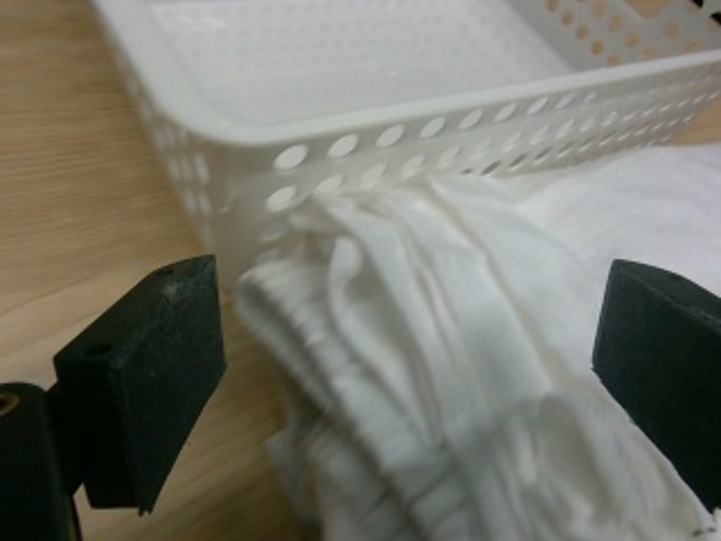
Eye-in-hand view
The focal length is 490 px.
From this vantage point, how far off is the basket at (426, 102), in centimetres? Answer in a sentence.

The basket at (426, 102) sits 13 centimeters from the camera.

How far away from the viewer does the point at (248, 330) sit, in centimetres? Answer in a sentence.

Looking through the camera, the point at (248, 330) is about 17 centimeters away.

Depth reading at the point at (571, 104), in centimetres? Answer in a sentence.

Measured from the camera, the point at (571, 104) is 17 centimeters away.

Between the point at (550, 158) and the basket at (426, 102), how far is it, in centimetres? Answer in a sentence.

distance from the basket at (426, 102) to the point at (550, 158) is roughly 10 centimeters

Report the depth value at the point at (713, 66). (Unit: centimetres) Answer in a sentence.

The z-distance from the camera to the point at (713, 66) is 20 centimeters.

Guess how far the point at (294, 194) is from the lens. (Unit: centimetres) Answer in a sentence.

Relative to the camera, the point at (294, 194) sits at a depth of 13 centimeters.

